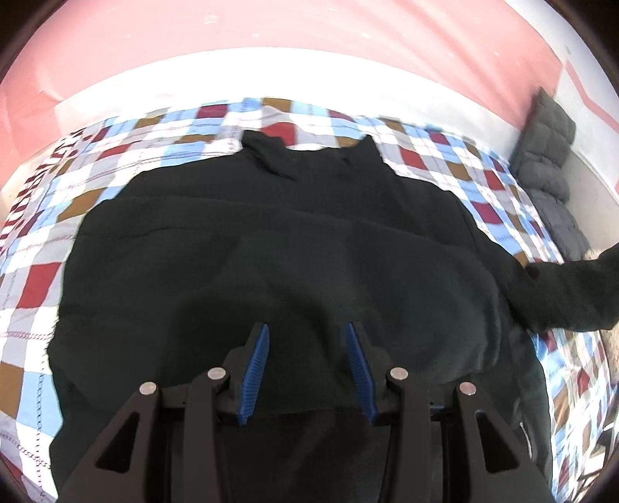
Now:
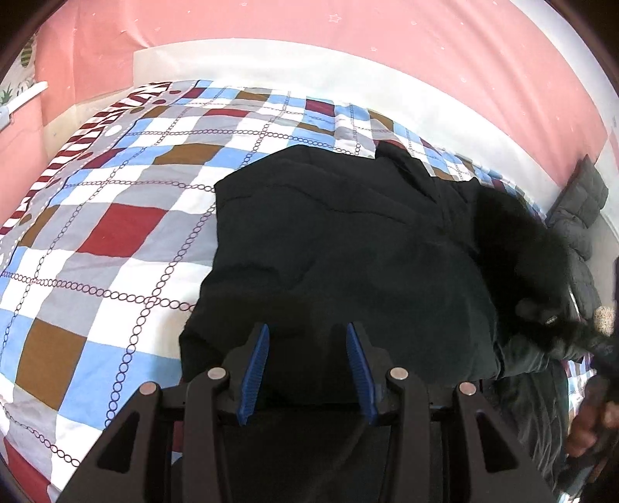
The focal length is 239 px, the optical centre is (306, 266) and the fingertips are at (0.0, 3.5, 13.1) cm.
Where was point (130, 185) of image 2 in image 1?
[42, 247]
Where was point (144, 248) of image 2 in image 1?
[47, 297]
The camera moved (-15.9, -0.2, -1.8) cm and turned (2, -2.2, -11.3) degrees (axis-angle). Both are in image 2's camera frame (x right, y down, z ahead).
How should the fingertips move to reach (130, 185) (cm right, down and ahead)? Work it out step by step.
In image 1: (42, 247)
Lens distortion: too large to triangulate
Estimated depth ≈ 21.3 cm
Right of the camera ≈ -20.7 cm
Down from the camera ≈ -9.5 cm
From the fingertips = (right, down, depth) − fingertips = (-20.7, -9.5, 21.3) − (0.0, 3.5, 13.1) = (-20.7, -13.0, 8.2) cm
Would closing now pinch that exact spot? no
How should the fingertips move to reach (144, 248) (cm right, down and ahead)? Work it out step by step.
In image 1: (47, 297)
Lens distortion: too large to triangulate
Estimated depth ≈ 18.0 cm
Right of the camera ≈ -14.7 cm
Down from the camera ≈ -1.6 cm
From the fingertips = (right, down, depth) − fingertips = (-14.7, -1.6, 18.0) − (0.0, 3.5, 13.1) = (-14.7, -5.1, 4.9) cm
Would closing now pinch that exact spot? no
